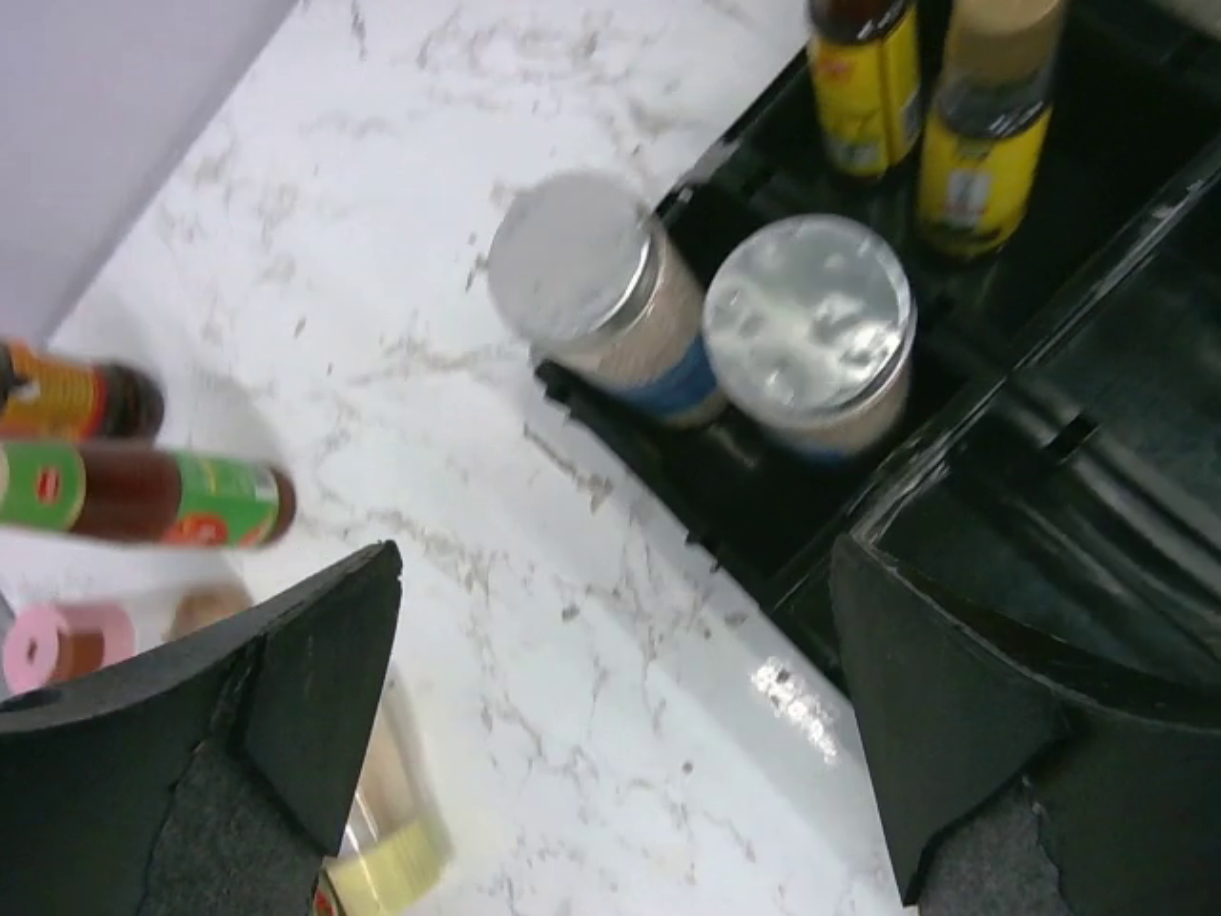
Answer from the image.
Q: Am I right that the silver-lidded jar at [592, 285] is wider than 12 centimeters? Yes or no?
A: No
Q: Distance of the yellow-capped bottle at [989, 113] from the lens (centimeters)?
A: 23.8 centimeters
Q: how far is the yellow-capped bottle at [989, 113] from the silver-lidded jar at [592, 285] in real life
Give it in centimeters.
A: 13.9 centimeters
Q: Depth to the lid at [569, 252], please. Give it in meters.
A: 0.240 meters
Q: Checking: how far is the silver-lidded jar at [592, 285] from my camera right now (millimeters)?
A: 236 millimeters
